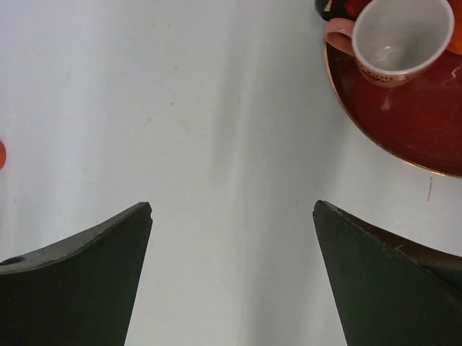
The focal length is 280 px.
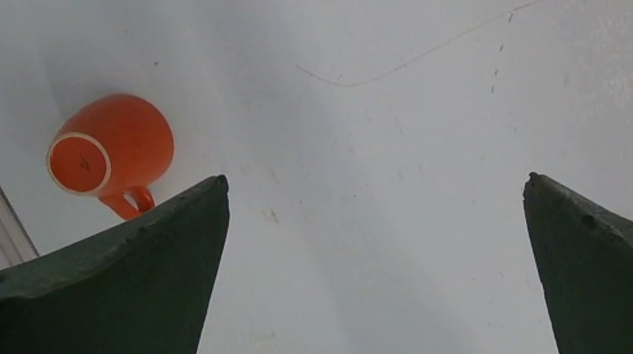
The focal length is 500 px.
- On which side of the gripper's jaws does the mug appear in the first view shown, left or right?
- Right
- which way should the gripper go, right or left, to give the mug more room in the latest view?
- Right
